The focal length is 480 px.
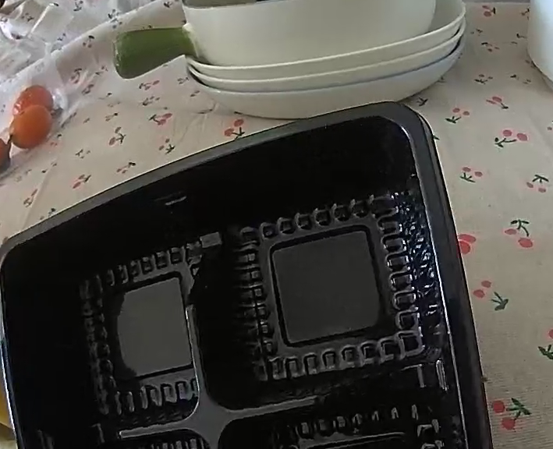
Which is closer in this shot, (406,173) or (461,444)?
(461,444)

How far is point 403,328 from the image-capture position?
102 mm

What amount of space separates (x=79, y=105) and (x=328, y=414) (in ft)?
1.240

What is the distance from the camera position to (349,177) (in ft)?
0.358

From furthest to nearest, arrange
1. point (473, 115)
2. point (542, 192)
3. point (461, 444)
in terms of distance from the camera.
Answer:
point (473, 115) > point (542, 192) > point (461, 444)

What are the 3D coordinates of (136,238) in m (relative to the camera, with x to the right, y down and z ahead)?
(-0.036, 0.002, 0.123)

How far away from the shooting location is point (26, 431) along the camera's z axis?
0.107 m

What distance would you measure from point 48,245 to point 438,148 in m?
0.182

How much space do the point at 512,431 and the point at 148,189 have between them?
122 mm

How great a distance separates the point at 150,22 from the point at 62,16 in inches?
3.90

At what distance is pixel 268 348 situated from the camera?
11.0 centimetres

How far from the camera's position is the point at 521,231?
7.11 inches

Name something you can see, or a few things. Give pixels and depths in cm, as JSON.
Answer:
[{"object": "black tray", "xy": [240, 367], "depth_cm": 10.9}]

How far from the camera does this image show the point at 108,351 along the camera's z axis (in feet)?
0.412

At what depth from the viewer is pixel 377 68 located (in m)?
0.229

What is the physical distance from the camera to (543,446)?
0.376 feet

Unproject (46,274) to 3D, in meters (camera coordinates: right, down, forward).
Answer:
(-0.066, 0.010, 0.127)

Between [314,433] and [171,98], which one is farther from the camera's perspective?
[171,98]
